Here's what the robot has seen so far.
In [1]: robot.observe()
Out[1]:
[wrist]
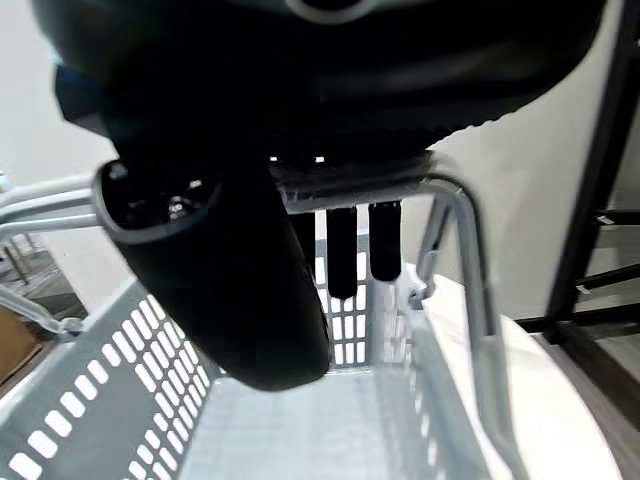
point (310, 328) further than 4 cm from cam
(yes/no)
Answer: yes
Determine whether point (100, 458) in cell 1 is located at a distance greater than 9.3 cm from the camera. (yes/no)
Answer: yes
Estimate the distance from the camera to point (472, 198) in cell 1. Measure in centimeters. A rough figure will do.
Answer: approximately 8 cm
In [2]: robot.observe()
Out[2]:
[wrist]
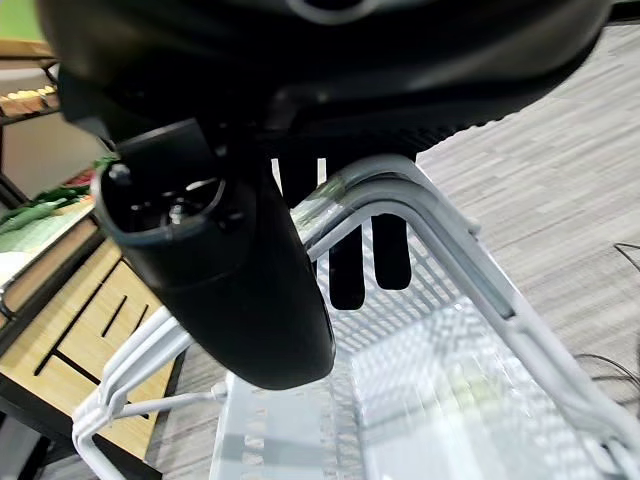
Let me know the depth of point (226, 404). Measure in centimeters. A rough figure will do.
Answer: approximately 28 cm
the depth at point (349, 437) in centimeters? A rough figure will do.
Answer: approximately 33 cm
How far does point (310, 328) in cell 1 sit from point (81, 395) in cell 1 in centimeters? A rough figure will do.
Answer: approximately 24 cm
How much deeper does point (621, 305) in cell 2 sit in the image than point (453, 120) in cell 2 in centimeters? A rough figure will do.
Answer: approximately 68 cm
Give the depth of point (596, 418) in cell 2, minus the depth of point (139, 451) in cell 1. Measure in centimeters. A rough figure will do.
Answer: -17 cm
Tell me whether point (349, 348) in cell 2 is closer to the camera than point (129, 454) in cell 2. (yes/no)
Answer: yes
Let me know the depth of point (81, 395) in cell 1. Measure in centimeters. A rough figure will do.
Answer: approximately 22 cm
